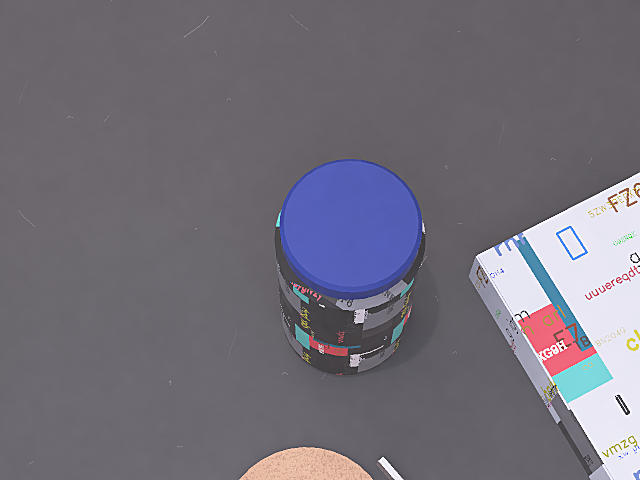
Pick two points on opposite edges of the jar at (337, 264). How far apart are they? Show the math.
True size ≈ 6.8 cm
Endpoints: (275, 249), (416, 283)
Apparent size = √((416 - 275)² + (283 - 249)²) = 145 px
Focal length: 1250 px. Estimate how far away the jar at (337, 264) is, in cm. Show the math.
Depth = focal length · true size / apparent size = 1250 · 6.8 / 145 = 58.6 cm
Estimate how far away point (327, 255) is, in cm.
56.6
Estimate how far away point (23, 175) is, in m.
0.74
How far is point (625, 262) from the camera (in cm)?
68.4
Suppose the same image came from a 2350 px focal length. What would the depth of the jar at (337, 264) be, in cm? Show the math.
Depth = focal length · true size / apparent size = 2350 · 6.8 / 145 = 110.2 cm
